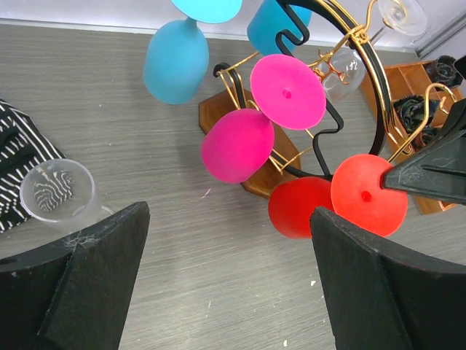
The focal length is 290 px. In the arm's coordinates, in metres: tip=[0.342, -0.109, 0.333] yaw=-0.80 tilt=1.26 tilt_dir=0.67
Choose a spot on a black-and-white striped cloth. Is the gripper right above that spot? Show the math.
Black-and-white striped cloth: at (25, 149)
Where the gripper would land: (170, 258)
Gap right in the image: about -0.218 m
Gap up in the image: about 0.140 m
Image right, in the arm's axes = (cos(yaw), sin(yaw)) = (cos(-0.80), sin(-0.80)) = (0.697, -0.717)
Image up, in the arm's axes = (-sin(yaw), cos(yaw)) = (0.717, 0.697)
Move = gap right * image right + gap up * image up = -0.218 * (0.697, -0.717) + 0.140 * (0.717, 0.697) = (-0.052, 0.254) m
Goal = tip + move = (0.342, -0.109) + (-0.052, 0.254) = (0.290, 0.145) m
Length of the move = sqrt((-0.052)^2 + 0.254^2) = 0.259 m
Lined up (within 0.02 m)? 0.259 >= 0.02, so no
